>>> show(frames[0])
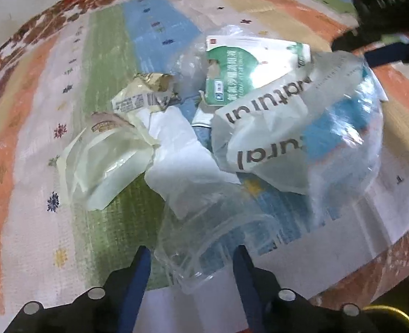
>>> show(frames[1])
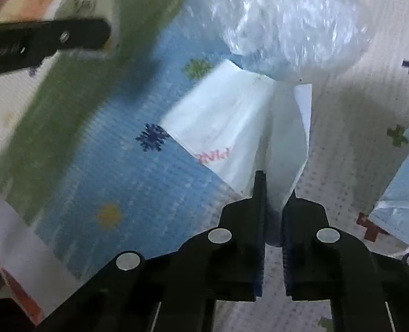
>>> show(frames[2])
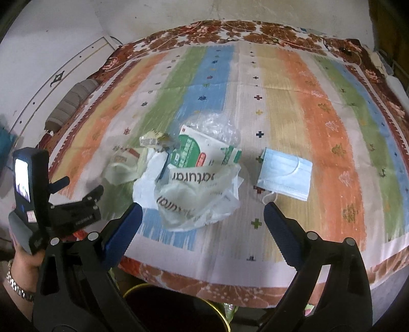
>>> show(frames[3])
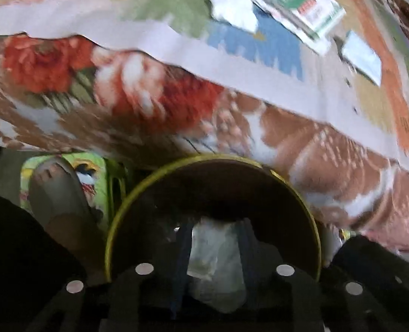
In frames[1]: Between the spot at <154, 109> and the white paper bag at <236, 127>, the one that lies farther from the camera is the spot at <154, 109>.
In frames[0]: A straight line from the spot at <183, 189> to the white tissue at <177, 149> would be 3 cm long.
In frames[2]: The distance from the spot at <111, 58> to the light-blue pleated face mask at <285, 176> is 132 cm.
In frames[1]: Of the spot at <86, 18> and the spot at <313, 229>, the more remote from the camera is the spot at <86, 18>.
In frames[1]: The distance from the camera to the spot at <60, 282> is 18 cm.
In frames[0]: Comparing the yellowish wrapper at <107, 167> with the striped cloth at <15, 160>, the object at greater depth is the striped cloth.
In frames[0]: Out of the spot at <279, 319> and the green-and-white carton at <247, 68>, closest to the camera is the spot at <279, 319>.
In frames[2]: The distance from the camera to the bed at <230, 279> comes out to 17 cm.
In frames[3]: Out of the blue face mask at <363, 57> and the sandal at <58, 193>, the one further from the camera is the sandal.
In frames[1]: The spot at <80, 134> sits 22 cm from the camera.
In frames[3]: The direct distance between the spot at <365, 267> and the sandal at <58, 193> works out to 56 cm.
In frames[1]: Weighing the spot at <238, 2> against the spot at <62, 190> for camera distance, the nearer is the spot at <238, 2>.
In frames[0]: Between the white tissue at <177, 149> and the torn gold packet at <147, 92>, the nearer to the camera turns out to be the white tissue.
